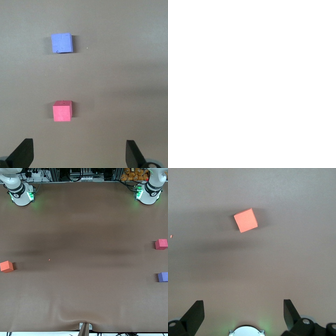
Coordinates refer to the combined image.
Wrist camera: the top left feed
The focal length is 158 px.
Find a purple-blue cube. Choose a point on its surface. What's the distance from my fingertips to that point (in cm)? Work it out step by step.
Where the fingertips would meet: pixel (79, 148), depth ≈ 16.4 cm
Purple-blue cube: pixel (61, 42), depth ≈ 50.7 cm
Forward = object depth - fingertip depth = 50.7 - 16.4 = 34.3 cm
Right of the fingertips ≈ -8.0 cm
Down from the fingertips ≈ -21.3 cm
Distance = √(forward² + right² + down²) = √(34.3² + (-8.0)² + (-21.3)²) = 41.2 cm
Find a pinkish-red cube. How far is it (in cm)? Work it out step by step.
Position in the image: (62, 111)
Edge pixels: (62, 100), (62, 121)
Size in pixels = 121 - 100 = 21 px
True size ≈ 7.8 cm
Distance from the camera = focal length × true size / size in pixels = 158 × 7.8 / 21 = 58.7 cm
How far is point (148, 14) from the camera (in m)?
0.543
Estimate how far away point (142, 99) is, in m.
0.611
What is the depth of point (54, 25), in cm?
55.0
